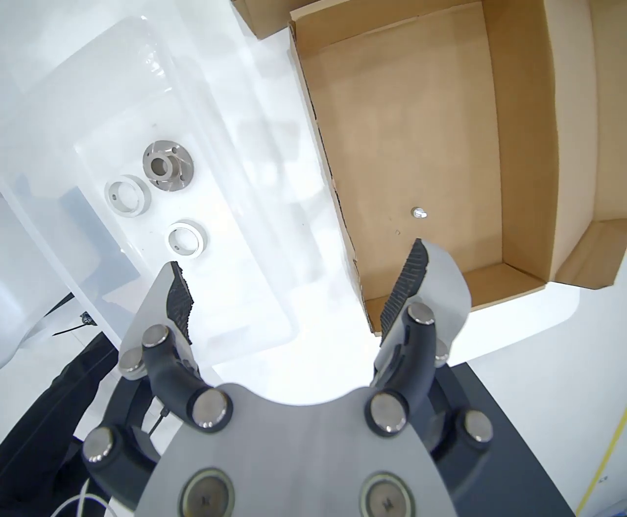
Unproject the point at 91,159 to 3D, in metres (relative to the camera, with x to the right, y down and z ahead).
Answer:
(-0.249, -0.106, 0.268)

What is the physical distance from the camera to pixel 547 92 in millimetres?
188

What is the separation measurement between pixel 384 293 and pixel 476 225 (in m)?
0.148

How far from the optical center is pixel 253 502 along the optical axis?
1.69 inches

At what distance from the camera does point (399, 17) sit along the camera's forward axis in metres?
0.209

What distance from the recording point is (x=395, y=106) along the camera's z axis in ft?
0.810

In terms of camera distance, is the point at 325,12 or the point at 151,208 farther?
the point at 151,208

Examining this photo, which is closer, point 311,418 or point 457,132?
point 311,418

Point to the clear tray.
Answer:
(122, 73)

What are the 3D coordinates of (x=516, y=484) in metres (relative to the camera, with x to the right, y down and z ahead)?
(0.576, 0.635, 0.536)

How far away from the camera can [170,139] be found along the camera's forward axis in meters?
0.261

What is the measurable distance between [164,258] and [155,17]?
0.266 metres

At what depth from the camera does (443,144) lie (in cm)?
25.9

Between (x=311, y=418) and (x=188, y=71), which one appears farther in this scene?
(x=188, y=71)

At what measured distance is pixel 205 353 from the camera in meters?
0.271

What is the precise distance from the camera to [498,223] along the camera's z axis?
0.291 meters

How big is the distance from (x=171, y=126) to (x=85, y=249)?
0.205 metres

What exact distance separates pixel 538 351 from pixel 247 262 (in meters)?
1.814
